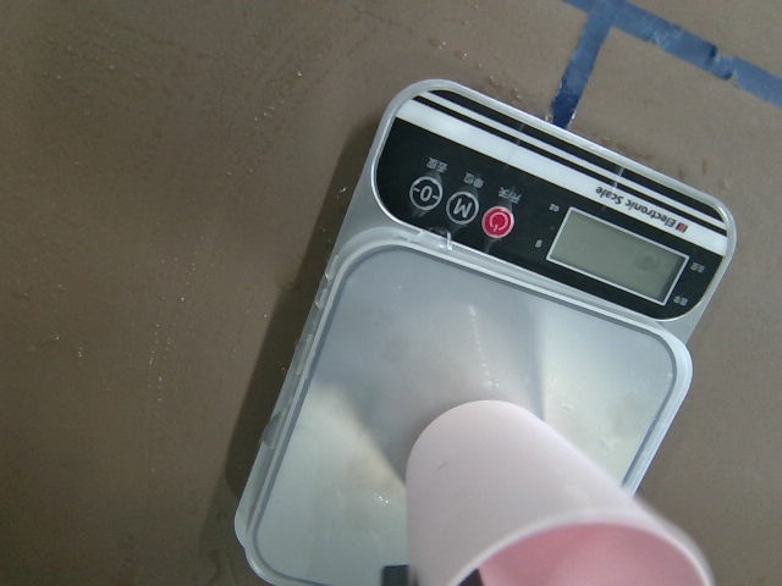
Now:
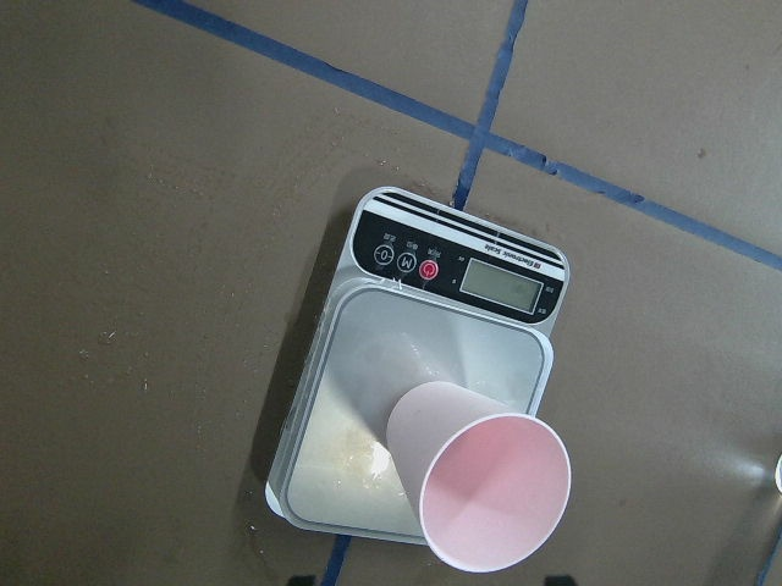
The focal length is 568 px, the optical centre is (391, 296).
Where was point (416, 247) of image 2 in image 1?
[479, 184]
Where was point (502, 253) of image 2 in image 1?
[625, 202]
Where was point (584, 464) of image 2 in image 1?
[714, 525]
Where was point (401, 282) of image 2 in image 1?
[451, 239]
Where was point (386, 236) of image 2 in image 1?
[432, 163]
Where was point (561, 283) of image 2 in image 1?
[719, 259]
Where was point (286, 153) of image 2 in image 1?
[284, 21]
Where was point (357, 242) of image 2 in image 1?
[383, 170]
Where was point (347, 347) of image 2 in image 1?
[356, 334]
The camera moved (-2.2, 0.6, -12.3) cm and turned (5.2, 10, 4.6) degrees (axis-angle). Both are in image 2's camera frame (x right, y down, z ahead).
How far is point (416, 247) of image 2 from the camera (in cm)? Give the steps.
In image 1: (479, 184)
Lens distortion: small
Corrected for the turn = (479, 184) rotated by (-5.2, -10, -4.6) degrees = (372, 235)
Disparity in x = 372 − 416 = -44 px
Pixels from centre = 372 − 391 = -19 px
Depth = (focal length × move right − pixels from centre × move ahead) ÷ disparity = (568 × (-2.2) − (-19) × (-12.3)) ÷ (-44) = (-1249.6 − 233.7) ÷ (-44) = -1483.3 ÷ (-44) = 33.7 cm
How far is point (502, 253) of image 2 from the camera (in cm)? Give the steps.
In image 1: (625, 202)
Lens distortion: small
Corrected for the turn = (625, 202) rotated by (-5.2, -10, -4.6) degrees = (508, 244)
Disparity in y = 244 − 253 = -9 px, too small to triangulate
Estimated depth ≈ 35.3 cm
